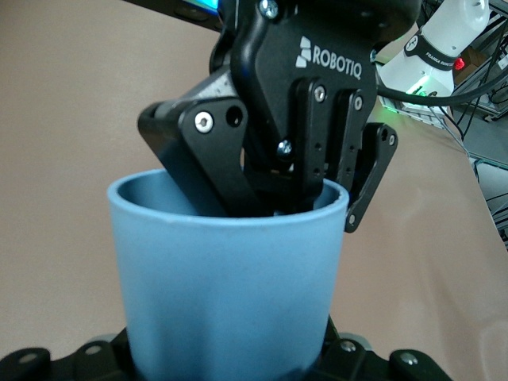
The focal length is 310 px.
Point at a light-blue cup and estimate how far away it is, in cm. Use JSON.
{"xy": [226, 295], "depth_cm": 8.0}
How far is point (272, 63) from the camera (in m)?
0.108
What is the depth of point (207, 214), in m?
0.110
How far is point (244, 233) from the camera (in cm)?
7.6
